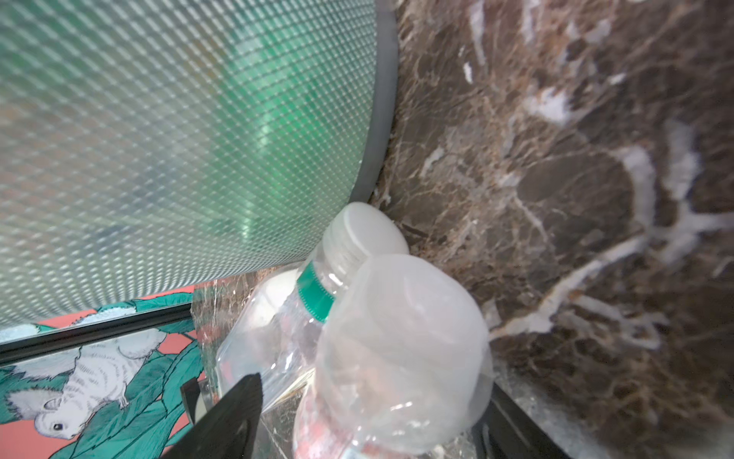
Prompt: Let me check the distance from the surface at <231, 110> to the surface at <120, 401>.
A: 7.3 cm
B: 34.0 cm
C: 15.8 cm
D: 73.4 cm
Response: D

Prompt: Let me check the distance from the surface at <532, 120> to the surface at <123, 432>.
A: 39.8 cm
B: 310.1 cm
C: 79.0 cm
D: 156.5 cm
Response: C

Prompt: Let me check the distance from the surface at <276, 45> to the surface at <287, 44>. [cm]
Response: 0.5 cm

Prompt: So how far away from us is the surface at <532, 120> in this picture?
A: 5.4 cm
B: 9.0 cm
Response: B

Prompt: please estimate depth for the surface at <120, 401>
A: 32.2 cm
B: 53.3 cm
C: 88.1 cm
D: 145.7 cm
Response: B

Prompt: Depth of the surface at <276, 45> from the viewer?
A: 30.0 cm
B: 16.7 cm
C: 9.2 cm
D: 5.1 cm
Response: C

